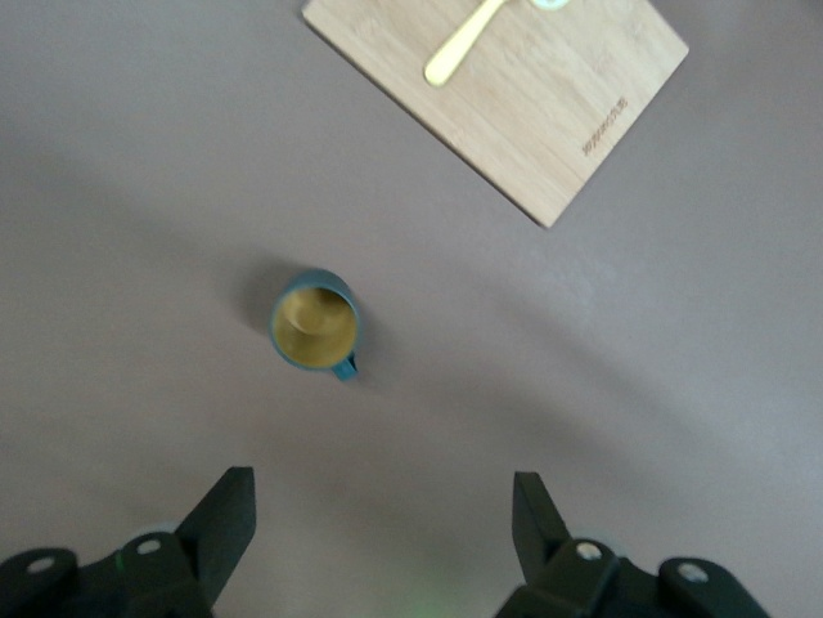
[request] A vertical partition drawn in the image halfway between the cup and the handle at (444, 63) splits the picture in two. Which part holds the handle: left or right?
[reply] Right.
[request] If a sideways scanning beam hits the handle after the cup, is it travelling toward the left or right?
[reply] Right.
